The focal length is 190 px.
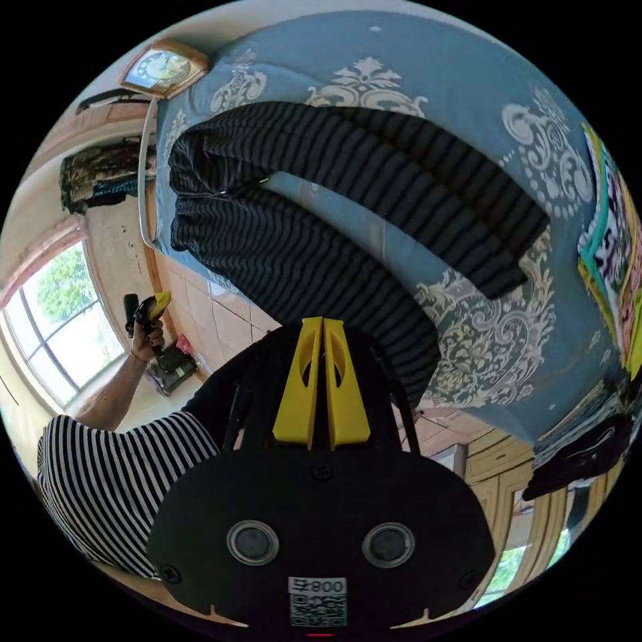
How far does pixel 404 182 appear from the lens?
0.20m

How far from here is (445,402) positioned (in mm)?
348

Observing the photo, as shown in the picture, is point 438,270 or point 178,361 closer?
point 438,270

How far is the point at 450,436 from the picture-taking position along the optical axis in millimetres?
997

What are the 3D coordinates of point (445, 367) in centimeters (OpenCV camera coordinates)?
(23.9, 8.0, 31.4)

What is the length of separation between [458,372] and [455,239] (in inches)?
9.77

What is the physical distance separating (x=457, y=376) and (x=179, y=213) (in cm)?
82.1

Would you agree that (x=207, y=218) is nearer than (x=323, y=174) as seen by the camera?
No

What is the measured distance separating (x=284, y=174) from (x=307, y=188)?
6.2cm

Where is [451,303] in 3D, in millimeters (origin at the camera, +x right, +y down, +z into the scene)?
(211, -37, 261)

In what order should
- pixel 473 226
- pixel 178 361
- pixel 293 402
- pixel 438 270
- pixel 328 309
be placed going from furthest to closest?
pixel 178 361 > pixel 328 309 > pixel 438 270 > pixel 473 226 > pixel 293 402

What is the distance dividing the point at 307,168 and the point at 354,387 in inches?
12.95

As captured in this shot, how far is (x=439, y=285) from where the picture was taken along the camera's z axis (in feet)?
0.85

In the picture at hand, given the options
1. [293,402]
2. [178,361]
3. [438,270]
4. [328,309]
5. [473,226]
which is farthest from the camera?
[178,361]

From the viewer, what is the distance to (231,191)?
12.05 inches

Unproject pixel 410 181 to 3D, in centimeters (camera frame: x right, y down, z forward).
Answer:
(12.0, -19.5, 19.0)

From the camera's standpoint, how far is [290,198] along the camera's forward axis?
29.7cm

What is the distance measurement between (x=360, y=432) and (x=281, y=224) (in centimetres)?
34.4

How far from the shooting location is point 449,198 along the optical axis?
0.18 meters

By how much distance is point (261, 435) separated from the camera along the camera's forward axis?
0.06 m

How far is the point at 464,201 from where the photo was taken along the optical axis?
0.17m

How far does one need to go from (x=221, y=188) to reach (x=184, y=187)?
179 millimetres

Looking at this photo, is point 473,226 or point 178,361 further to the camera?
point 178,361
